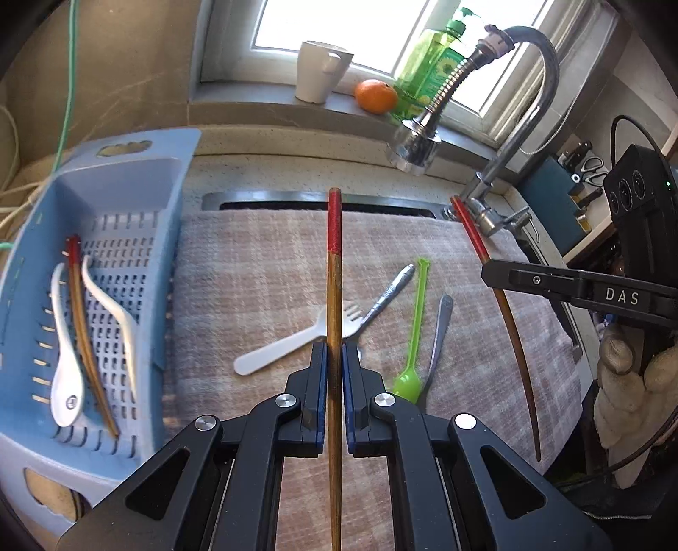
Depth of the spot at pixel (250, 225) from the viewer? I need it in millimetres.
approx. 241 millimetres
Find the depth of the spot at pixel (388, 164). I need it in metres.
approx. 0.448 metres
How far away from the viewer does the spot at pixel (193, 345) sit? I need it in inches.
approx. 6.6 inches
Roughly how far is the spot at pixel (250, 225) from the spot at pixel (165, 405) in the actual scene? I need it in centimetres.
approx. 17.9 centimetres
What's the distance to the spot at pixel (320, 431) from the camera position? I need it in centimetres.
approx. 7.4 centimetres
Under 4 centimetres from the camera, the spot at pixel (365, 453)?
no
